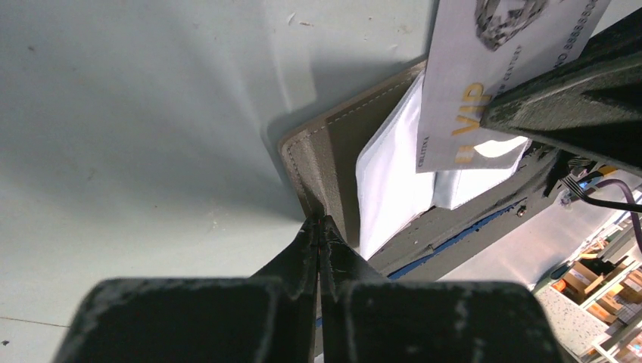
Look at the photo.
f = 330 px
Could you estimate how far the spot at pixel (257,212) is from the camera in cm?

13.1 centimetres.

Could you estimate how far the spot at pixel (194,281) is from the camera in cm?

3.5 centimetres.

Could you estimate how far the spot at pixel (335,162) is from the camera in cm?

13.3 centimetres.

Could you estimate how far the spot at pixel (553,99) is from the camera in cm?

12.5 centimetres.

Could you estimate how far the spot at pixel (507,249) is from the camera in cm?

37.0 centimetres.

